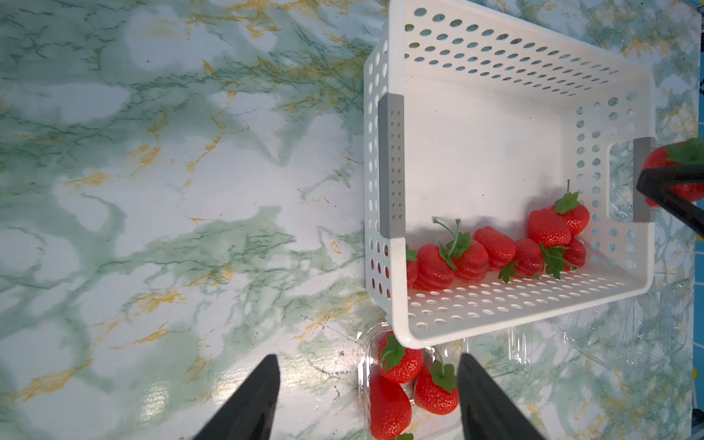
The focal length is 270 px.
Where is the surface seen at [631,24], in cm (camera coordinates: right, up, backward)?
(42.3, 27.7, -39.2)

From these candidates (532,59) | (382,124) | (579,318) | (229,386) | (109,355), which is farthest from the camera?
(579,318)

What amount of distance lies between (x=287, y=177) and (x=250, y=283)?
0.269 ft

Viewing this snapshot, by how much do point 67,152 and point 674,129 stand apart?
78.0 centimetres

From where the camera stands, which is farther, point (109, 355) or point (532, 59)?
point (532, 59)

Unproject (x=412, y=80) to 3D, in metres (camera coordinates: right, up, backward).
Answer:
(0.058, 0.124, -0.257)

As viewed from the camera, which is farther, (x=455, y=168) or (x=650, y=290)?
(x=650, y=290)

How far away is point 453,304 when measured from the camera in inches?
8.86

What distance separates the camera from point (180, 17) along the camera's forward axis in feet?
0.629

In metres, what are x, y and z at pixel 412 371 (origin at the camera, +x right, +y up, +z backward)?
(0.052, -0.119, -0.232)

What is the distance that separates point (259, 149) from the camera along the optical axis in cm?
21.3

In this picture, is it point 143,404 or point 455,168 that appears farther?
point 455,168

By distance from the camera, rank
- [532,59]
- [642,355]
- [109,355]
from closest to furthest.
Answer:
[109,355] < [532,59] < [642,355]

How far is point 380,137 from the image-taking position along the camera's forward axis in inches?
6.66

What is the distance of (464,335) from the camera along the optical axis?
183 millimetres

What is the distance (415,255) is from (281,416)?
0.164 m

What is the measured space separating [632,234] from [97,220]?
45.7cm

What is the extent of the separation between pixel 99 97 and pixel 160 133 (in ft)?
0.121

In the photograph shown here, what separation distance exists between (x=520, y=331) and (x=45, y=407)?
0.412m

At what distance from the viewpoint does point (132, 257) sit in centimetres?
18.8

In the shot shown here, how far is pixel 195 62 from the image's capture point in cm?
19.6

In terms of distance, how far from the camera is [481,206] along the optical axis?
0.952 feet

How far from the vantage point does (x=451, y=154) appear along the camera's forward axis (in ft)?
0.903
